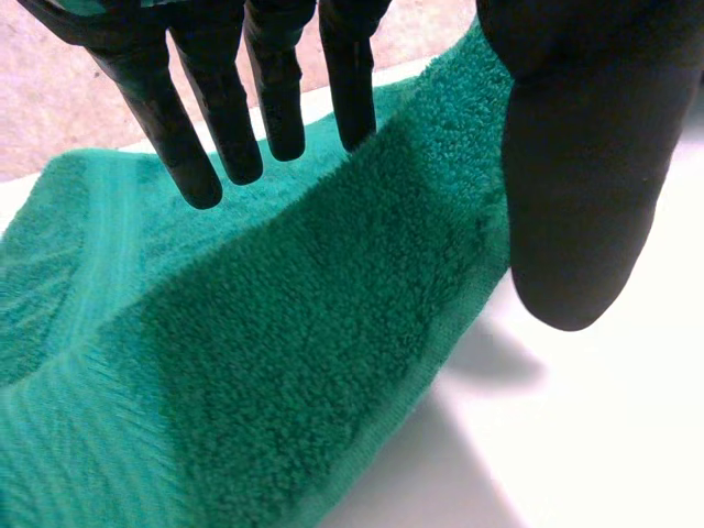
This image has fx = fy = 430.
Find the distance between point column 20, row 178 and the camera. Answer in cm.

About 60.3cm.

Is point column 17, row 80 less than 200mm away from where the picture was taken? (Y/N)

N.

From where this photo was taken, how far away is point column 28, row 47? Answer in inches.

Estimated at 21.8in.

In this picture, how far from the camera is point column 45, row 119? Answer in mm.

Estimated at 591mm.

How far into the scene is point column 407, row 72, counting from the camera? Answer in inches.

26.4in from the camera.

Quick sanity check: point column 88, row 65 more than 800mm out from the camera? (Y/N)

N.

